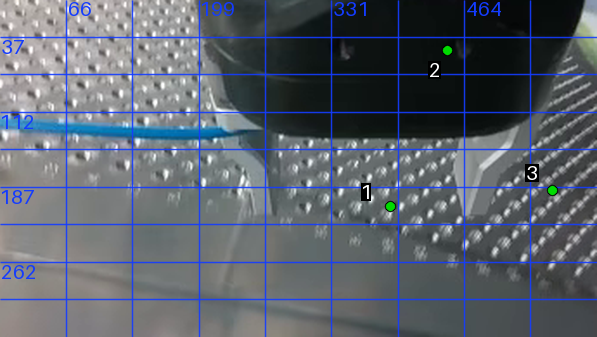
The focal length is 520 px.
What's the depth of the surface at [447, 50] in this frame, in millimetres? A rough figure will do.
In this image, the depth of the surface at [447, 50] is roughly 78 mm.
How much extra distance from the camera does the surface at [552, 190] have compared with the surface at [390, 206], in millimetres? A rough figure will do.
In this image, the surface at [552, 190] is behind the surface at [390, 206] by roughly 63 mm.
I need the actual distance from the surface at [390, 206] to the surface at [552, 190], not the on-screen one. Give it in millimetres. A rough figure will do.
Measured point to point, the surface at [390, 206] and the surface at [552, 190] are 149 mm apart.
